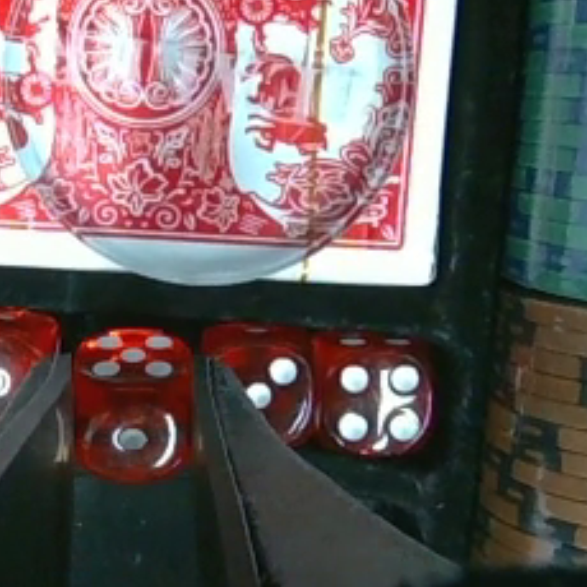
measured depth of the red die at <133, 373>	0.14 m
the red dice at <376, 391> physical width	0.02 m
3D dist the red dice at <376, 391> to the red die at <133, 373>	0.04 m
camera depth of the red dice at <376, 391>	0.15 m
